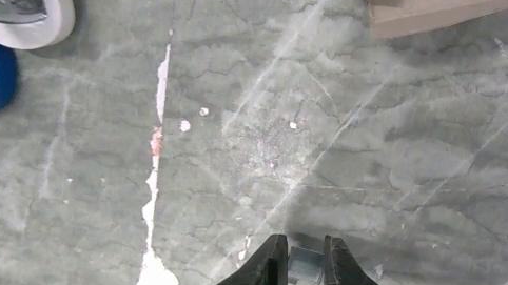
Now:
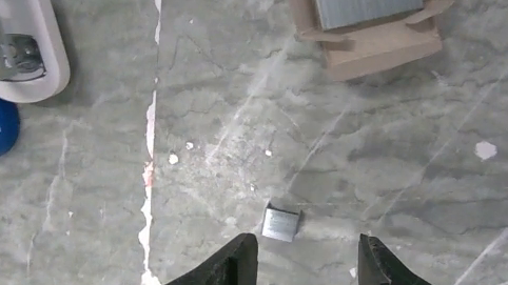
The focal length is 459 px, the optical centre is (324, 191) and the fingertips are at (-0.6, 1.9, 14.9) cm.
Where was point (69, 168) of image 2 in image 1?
[69, 129]
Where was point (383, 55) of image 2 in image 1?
[438, 13]
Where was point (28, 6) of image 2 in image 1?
out of view
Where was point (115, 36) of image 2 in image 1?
out of view
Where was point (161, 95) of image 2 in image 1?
[176, 50]
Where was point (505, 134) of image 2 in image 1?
out of view
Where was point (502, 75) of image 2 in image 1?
out of view
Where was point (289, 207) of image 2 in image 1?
[312, 190]
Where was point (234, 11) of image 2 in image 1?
out of view
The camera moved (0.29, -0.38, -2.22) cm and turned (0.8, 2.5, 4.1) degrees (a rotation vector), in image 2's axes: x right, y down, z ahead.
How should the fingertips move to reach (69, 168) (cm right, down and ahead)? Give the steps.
Match in image 1: (69, 129)
Lens distortion: small
With the camera's turn undone = (69, 129) rotated by (-0.8, -2.5, -4.1) degrees = (39, 154)
Parallax in x = 39 - 69 = -30 px
Pixels from centre = 39 - 324 = -285 px
Depth = (focal length × move right - pixels from centre × move ahead) / parallax = (459 × 0.29 - (-285) × (-2.22)) / (-30) = (133.11 - 632.7) / (-30) = -499.59 / (-30) = 16.7 cm
Right of the camera = (x - centre x) × depth / focal length = (69 - 324) × 16.7 / 459 = -9.3 cm
Down from the camera = (y - centre y) × depth / focal length = (168 - 191) × 16.7 / 459 = -0.8 cm
Offset = (right, down, depth) - fingertips = (-9.3, -0.8, 16.7) - (-0.6, 1.9, 14.9) = (-8.7, -2.7, 1.8) cm
Would the fingertips close on that exact spot? no
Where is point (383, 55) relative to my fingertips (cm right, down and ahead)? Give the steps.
Match in image 1: (438, 13)
Lens distortion: small
With the camera's turn undone = (438, 13) rotated by (-0.8, -2.5, -4.1) degrees = (404, 15)
Parallax in y = 15 - 55 = -40 px
Pixels from centre = 15 - 191 = -176 px
Depth = (focal length × move down - pixels from centre × move ahead) / parallax = (459 × (-0.38) - (-176) × (-2.22)) / (-40) = (-174.42 - 390.72) / (-40) = -565.14 / (-40) = 14.1 cm
Right of the camera = (x - centre x) × depth / focal length = (383 - 324) × 14.1 / 459 = 1.8 cm
Down from the camera = (y - centre y) × depth / focal length = (55 - 191) × 14.1 / 459 = -4.2 cm
Offset = (right, down, depth) - fingertips = (1.8, -4.2, 14.1) - (-0.6, 1.9, 14.9) = (2.4, -6.1, -0.8) cm
Would the fingertips close on that exact spot? no
